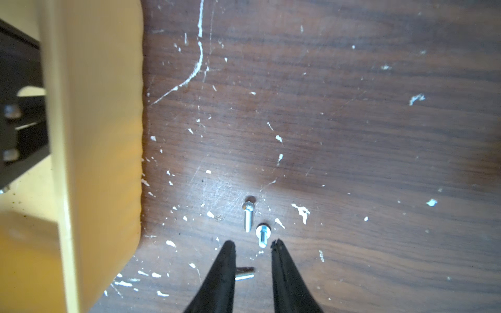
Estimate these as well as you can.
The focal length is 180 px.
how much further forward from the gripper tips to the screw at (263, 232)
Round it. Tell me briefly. Approx. 4 cm.
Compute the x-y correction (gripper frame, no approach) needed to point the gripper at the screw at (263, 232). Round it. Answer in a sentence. Shift 1 cm to the right and 3 cm down.
